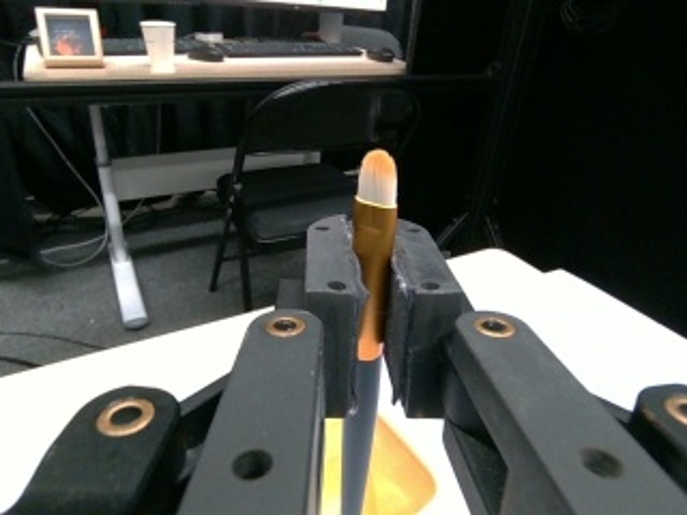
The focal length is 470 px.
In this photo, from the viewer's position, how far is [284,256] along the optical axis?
1760mm

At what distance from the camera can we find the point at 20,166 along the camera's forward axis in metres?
1.638

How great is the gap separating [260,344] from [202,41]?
4.855 feet

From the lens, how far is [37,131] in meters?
1.594

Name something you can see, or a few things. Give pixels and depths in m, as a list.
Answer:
- keyboard [282, 46]: 1.388 m
- white paper cup [159, 43]: 1.095 m
- brush [372, 267]: 0.101 m

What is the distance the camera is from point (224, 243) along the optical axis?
133.3 centimetres

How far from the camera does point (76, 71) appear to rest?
989 millimetres

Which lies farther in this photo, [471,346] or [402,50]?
[402,50]

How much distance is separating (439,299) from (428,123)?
4.346 feet

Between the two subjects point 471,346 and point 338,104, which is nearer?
point 471,346

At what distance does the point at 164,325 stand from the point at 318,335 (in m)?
1.440

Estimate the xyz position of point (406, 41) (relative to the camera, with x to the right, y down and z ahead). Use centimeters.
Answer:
(18.1, -61.8, 133.3)

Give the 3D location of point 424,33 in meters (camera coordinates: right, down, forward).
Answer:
(0.219, -0.612, 1.271)

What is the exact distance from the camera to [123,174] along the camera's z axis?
151.2cm

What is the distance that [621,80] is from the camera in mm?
1037

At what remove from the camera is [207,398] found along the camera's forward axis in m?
0.070

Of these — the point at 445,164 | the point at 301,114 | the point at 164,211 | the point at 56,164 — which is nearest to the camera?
the point at 301,114

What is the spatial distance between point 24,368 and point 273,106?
0.968 metres
